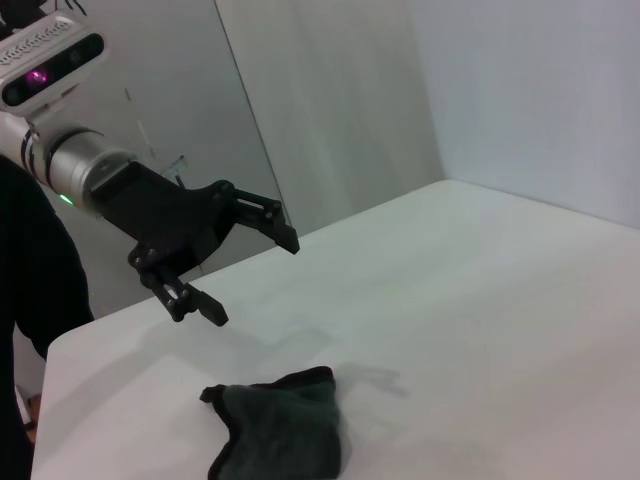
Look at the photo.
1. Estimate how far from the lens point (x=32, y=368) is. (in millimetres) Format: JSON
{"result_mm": 2136}
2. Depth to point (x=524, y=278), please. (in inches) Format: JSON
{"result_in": 22.5}
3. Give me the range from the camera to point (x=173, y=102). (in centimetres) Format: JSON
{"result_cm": 198.4}
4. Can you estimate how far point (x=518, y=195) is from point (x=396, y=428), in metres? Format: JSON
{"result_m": 0.421}
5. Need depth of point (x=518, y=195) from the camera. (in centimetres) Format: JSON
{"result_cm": 75.2}
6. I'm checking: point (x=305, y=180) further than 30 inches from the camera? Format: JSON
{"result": true}
